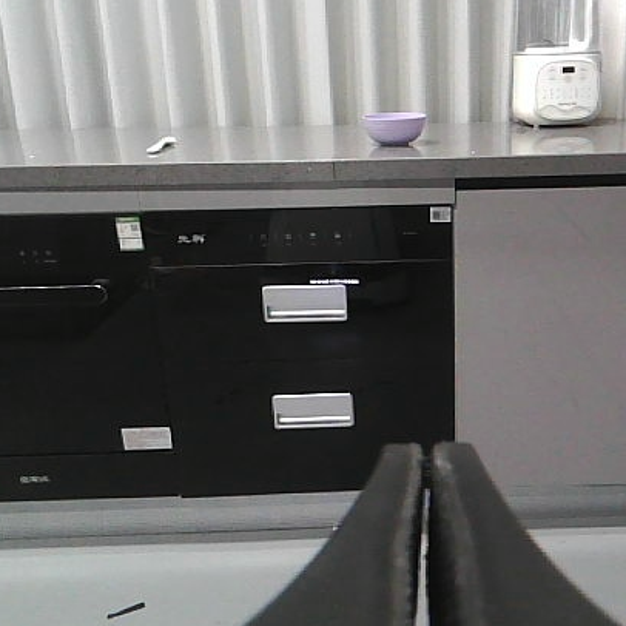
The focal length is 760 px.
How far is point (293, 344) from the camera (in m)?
1.521
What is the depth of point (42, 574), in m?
1.577
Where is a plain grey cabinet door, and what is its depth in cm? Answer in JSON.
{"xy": [569, 335], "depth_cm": 152.4}
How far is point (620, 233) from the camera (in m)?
1.449
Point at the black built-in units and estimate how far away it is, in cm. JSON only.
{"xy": [201, 350], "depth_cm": 151.9}
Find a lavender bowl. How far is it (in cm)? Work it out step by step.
Location: (395, 127)
Opposite edges: (367, 129), (423, 129)
Apparent size = 423 - 367 = 56 px
Real size ~ 11.1 cm
Depth = focal length * real size / apparent size = 760 * 11.1 / 56 = 150.6 cm
